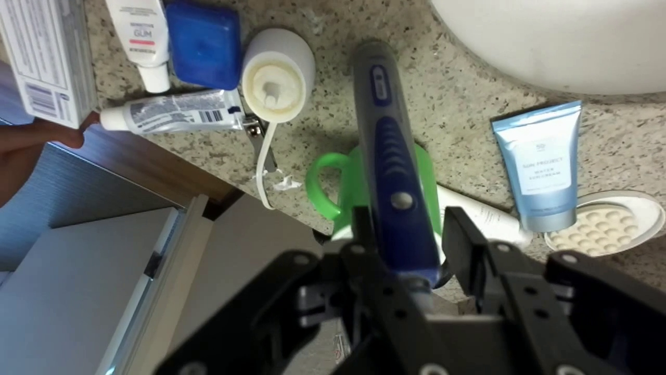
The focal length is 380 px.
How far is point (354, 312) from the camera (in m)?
0.10
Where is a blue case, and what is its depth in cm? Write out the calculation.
Position in the image: (205, 46)
Edges: (169, 45), (241, 45)
Size in pixels = 241 − 169 = 72 px
Actual size ≈ 4.3 cm
Distance = focal length × actual size / size in pixels = 380 × 4.3 / 72 = 22.7 cm
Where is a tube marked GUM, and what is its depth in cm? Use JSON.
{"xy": [140, 36], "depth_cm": 23.2}
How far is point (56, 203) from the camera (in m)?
2.11
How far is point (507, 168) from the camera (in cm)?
31.0
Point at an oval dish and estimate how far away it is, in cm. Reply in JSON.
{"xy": [647, 216], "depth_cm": 33.1}
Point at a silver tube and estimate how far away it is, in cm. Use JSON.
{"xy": [179, 113], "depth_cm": 27.9}
